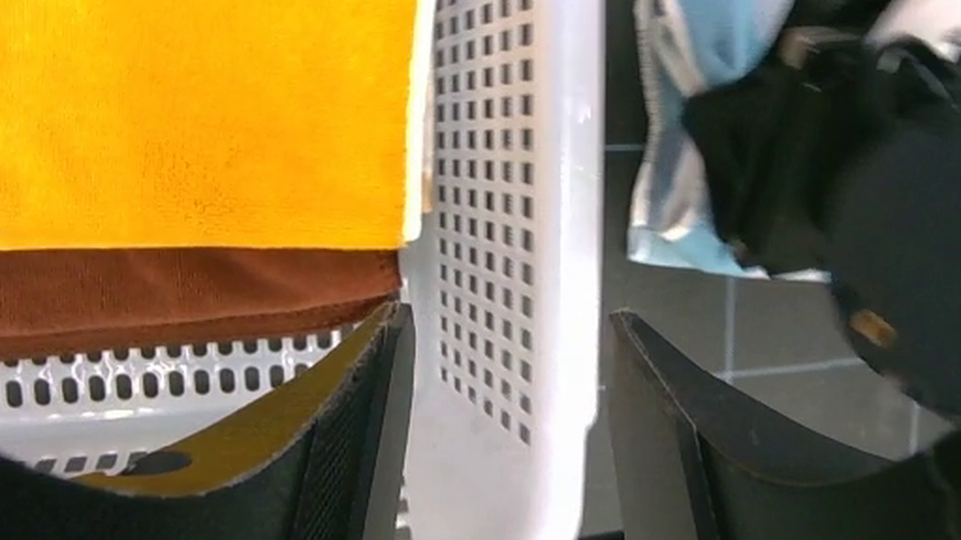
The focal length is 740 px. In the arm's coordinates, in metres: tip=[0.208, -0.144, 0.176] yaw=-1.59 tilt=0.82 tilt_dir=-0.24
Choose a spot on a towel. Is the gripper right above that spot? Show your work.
Towel: pixel (177, 47)
Where the gripper would land: (424, 256)
Error right in the picture ≈ -0.082 m
Error up in the picture ≈ 0.071 m
Picture right, in the arm's axes = (cos(yaw), sin(yaw)) = (cos(-1.59), sin(-1.59)) = (-0.019, -1.000)
Picture up, in the arm's axes = (-sin(yaw), cos(yaw)) = (1.000, -0.019)
Move = error right * picture right + error up * picture up = -0.082 * (-0.019, -1.000) + 0.071 * (1.000, -0.019) = (0.073, 0.081) m
New position = tip + move = (0.208, -0.144) + (0.073, 0.081) = (0.281, -0.063) m
Distance to move = sqrt(0.073^2 + 0.081^2) = 0.109 m
Lined up (within 0.02 m)? 0.109 >= 0.02, so no
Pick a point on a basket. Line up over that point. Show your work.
Basket: pixel (504, 258)
Where the gripper would land: (424, 256)
Error right in the picture ≈ 0.019 m
Error up in the picture ≈ 0.005 m
Picture right, in the arm's axes = (cos(yaw), sin(yaw)) = (cos(-1.59), sin(-1.59)) = (-0.019, -1.000)
Picture up, in the arm's axes = (-sin(yaw), cos(yaw)) = (1.000, -0.019)
Move = error right * picture right + error up * picture up = 0.019 * (-0.019, -1.000) + 0.005 * (1.000, -0.019) = (0.005, -0.019) m
New position = tip + move = (0.208, -0.144) + (0.005, -0.019) = (0.213, -0.163) m
Distance to move = sqrt(0.005^2 + (-0.019)^2) = 0.01965 m
Lined up before the move (within 0.02 m)? 0.01965 < 0.02, so yes
